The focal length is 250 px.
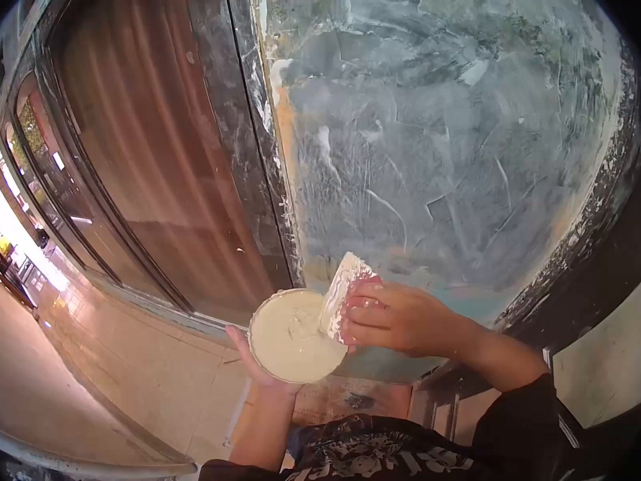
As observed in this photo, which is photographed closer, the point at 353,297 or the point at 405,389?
the point at 353,297

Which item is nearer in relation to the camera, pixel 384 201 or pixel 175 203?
pixel 384 201

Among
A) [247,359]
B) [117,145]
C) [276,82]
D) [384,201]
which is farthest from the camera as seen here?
[117,145]

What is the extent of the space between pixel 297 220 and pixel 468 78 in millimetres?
384

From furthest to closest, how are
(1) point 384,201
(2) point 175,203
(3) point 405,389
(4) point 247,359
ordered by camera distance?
(3) point 405,389 > (2) point 175,203 > (1) point 384,201 > (4) point 247,359

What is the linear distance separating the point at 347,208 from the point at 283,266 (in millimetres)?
268

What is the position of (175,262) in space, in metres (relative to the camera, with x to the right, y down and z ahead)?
(-0.757, 0.113, 1.130)

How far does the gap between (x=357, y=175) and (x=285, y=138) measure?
125mm

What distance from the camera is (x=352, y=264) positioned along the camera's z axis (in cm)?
34.8

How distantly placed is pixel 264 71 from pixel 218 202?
2.273 ft

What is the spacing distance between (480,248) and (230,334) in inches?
18.69

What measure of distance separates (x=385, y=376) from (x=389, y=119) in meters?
1.407

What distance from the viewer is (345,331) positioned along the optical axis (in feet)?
0.996

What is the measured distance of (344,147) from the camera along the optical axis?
34.3cm

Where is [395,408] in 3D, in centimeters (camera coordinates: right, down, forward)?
(45.0, 95.6, 112.4)

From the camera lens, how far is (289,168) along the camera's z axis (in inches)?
15.31

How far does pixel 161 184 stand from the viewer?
2.656 feet

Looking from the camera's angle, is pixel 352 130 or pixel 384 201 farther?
pixel 384 201

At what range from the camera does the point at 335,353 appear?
13.09 inches

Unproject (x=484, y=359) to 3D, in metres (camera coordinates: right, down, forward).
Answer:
(0.218, 0.152, 0.241)

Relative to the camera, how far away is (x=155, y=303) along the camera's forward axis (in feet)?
4.148

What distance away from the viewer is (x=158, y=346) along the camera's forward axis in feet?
4.671

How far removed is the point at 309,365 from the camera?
32.2cm
